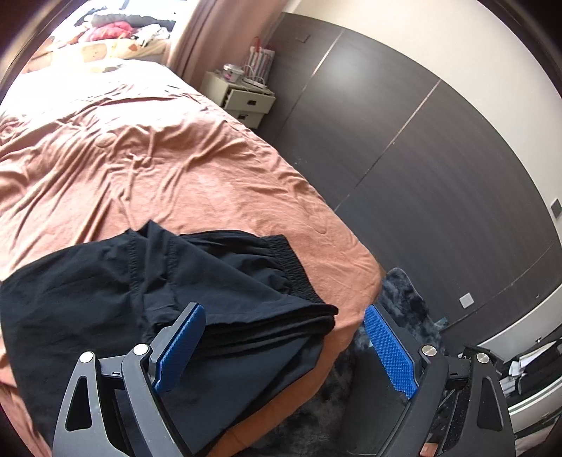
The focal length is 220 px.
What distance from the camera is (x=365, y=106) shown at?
994 millimetres

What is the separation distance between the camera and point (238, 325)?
21.8 centimetres

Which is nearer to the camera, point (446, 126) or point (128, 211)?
point (128, 211)

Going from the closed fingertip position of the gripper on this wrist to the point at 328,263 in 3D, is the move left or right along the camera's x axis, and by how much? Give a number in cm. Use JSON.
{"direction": "right", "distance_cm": 9.6}

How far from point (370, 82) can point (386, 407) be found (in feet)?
5.000

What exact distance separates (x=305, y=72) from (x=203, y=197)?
4.345 ft

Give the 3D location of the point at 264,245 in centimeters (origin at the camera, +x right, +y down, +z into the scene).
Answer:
(-2.9, 0.4, 34.0)

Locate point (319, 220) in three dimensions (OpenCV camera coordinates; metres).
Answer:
(0.089, -0.055, 0.516)

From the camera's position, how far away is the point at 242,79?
1111 mm

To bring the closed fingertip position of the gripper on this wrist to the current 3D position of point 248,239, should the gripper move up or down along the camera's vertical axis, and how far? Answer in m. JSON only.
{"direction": "up", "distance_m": 0.041}

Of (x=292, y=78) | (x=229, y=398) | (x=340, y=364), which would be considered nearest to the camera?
(x=229, y=398)

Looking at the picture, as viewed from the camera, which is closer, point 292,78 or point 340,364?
point 340,364

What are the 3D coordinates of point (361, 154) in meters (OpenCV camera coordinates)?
(0.464, -0.523, 1.133)

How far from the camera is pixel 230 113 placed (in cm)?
120.2

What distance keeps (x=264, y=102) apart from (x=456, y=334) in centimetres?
212.5

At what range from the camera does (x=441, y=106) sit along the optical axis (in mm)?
722

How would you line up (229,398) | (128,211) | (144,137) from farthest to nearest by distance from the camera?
(144,137) > (128,211) > (229,398)

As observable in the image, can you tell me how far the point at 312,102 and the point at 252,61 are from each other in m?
0.560

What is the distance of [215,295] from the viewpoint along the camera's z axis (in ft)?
0.824

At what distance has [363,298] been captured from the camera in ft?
1.379

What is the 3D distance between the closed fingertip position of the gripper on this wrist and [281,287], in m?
0.178

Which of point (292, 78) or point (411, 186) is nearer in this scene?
point (411, 186)

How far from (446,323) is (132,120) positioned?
6.137 ft

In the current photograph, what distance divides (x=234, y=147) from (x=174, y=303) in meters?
0.436

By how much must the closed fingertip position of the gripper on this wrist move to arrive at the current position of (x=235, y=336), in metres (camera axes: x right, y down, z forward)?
(-0.051, 0.068, 0.087)

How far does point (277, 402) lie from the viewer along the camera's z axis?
0.726 ft

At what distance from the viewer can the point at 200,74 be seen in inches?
42.18
